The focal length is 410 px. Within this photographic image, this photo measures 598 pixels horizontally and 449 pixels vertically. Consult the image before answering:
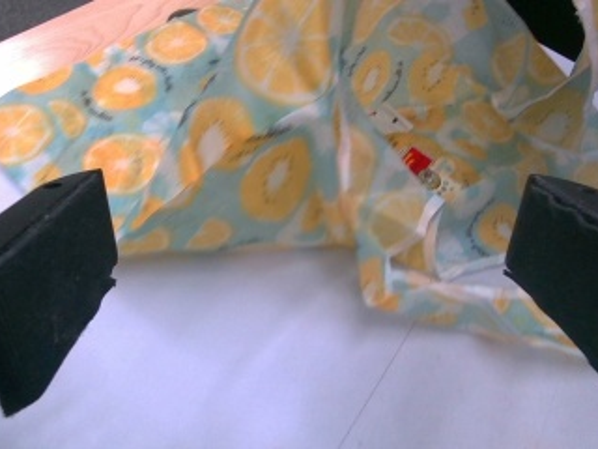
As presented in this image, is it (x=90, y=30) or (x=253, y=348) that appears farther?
(x=90, y=30)

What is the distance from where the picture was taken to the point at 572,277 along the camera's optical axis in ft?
0.24

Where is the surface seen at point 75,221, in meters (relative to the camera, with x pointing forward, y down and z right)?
(0.073, -0.001, -0.041)

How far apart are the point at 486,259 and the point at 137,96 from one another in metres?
0.28

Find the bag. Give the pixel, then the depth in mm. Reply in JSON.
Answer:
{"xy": [292, 141], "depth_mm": 195}

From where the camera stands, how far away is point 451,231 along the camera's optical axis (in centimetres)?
29.6

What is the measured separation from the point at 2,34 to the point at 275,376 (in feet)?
4.59

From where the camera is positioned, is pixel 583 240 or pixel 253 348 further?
pixel 253 348

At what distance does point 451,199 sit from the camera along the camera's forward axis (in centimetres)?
30.2

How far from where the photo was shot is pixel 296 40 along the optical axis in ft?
0.63

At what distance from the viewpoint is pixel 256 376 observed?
22.6 cm

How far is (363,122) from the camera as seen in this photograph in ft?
0.70

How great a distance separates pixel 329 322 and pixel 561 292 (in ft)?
0.60

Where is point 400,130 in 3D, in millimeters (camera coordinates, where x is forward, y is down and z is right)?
(334, -77, 83)

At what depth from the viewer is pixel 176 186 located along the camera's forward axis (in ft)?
0.63

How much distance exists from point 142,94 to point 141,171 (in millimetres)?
71

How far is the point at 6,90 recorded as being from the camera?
12.10 inches

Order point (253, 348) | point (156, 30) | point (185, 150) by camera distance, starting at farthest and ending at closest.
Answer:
1. point (156, 30)
2. point (253, 348)
3. point (185, 150)
